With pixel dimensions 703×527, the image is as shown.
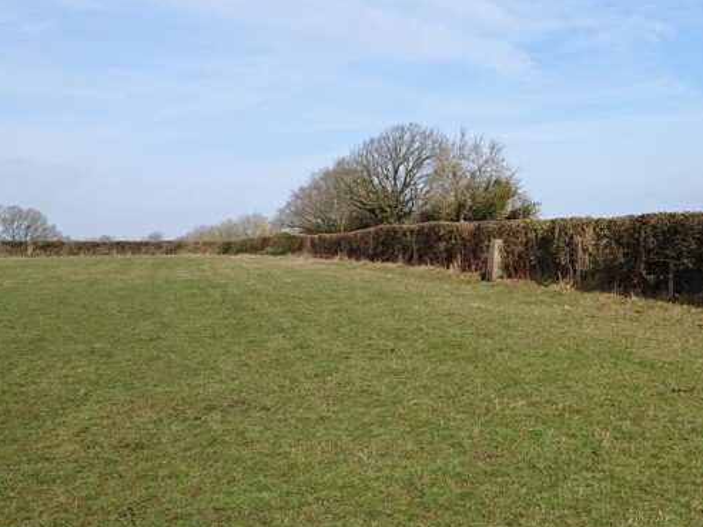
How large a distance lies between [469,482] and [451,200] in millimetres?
44779

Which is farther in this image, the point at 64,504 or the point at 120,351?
the point at 120,351

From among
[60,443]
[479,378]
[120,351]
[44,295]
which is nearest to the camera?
[60,443]

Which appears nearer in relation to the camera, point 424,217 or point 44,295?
point 44,295

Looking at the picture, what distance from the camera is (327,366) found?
8.74 metres

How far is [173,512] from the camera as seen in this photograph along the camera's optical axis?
16.4 feet

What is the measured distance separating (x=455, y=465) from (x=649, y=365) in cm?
345

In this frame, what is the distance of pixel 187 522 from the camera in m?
4.84

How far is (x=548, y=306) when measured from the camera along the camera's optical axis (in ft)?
43.8

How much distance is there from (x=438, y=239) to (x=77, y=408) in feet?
61.4

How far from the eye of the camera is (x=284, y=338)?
10.8 meters

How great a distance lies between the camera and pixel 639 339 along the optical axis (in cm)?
937

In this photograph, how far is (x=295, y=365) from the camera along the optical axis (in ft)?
29.2

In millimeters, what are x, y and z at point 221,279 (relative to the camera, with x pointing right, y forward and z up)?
(-3670, 23163, -473)

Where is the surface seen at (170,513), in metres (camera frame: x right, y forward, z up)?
(-1.09, 4.98, -1.55)

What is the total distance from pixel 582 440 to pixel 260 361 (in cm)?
464

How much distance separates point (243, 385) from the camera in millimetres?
8130

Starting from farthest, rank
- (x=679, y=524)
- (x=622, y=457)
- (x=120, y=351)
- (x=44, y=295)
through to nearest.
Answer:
(x=44, y=295), (x=120, y=351), (x=622, y=457), (x=679, y=524)

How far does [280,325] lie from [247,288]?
7.34 metres

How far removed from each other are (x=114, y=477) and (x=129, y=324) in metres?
7.53

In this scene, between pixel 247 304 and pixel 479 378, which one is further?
pixel 247 304

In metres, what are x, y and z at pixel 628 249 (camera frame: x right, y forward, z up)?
(5.41, 14.25, 0.26)

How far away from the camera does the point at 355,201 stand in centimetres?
6027
